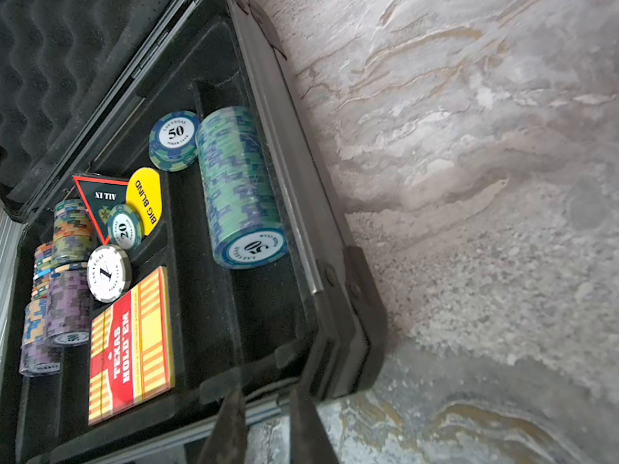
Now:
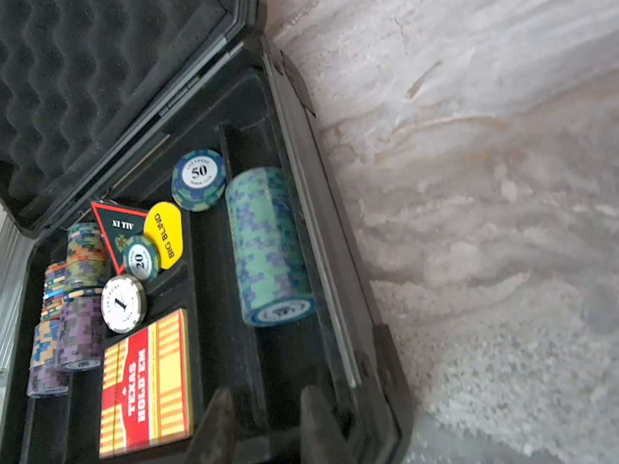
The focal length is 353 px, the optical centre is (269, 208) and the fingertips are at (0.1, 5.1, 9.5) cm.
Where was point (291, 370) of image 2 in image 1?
[267, 313]
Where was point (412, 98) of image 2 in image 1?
[385, 24]
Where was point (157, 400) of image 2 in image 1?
[140, 358]
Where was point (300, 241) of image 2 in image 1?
[268, 173]
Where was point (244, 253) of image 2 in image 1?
[212, 190]
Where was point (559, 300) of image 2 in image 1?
[540, 200]
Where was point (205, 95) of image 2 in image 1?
[175, 51]
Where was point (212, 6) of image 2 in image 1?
out of view
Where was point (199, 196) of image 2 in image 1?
[176, 155]
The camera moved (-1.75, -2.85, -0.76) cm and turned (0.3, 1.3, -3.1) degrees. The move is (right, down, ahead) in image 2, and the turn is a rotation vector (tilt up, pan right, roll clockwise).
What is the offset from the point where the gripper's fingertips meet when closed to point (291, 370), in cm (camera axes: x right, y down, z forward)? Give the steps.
In image 1: (267, 313)
Lens distortion: small
With the camera's turn undone = (267, 313) rotated by (-0.3, -1.3, 3.1) degrees = (253, 315)
Shift in y = 315 − 370 = -55 px
Pixels from centre = 315 − 208 = 107 px
Depth = (focal length × move down − pixels from centre × move ahead) ÷ shift = (353 × (-2.85) − 107 × (-0.76)) ÷ (-55) = (-1006.05 − (-81.32)) ÷ (-55) = -924.73 ÷ (-55) = 16.8 cm
Right of the camera ≈ 1.1 cm
Down from the camera ≈ 7.3 cm
From the fingertips = (right, down, depth) − fingertips = (1.1, 7.3, 16.8) − (0.1, 5.1, 9.5) = (1.0, 2.2, 7.3) cm
Between the fingers? no
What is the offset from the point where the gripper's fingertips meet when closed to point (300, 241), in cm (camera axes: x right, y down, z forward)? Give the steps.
In image 1: (268, 173)
Lens distortion: small
With the camera's turn undone = (268, 173) rotated by (-0.3, -1.3, 3.1) degrees = (262, 175)
Shift in y = 175 − 241 = -66 px
Pixels from centre = 175 − 208 = -33 px
Depth = (focal length × move down − pixels from centre × move ahead) ÷ shift = (353 × (-2.85) − (-33) × (-0.76)) ÷ (-66) = (-1006.05 − 25.08) ÷ (-66) = -1031.13 ÷ (-66) = 15.6 cm
Right of the camera = (x − centre x) × depth ÷ focal length = (300 − 269) × 15.6 ÷ 353 = 1.4 cm
Down from the camera = (y − centre y) × depth ÷ focal length = (241 − 208) × 15.6 ÷ 353 = 1.5 cm
From the fingertips = (right, down, depth) − fingertips = (1.4, 1.5, 15.6) − (0.1, 5.1, 9.5) = (1.3, -3.6, 6.1) cm
Between the fingers? no
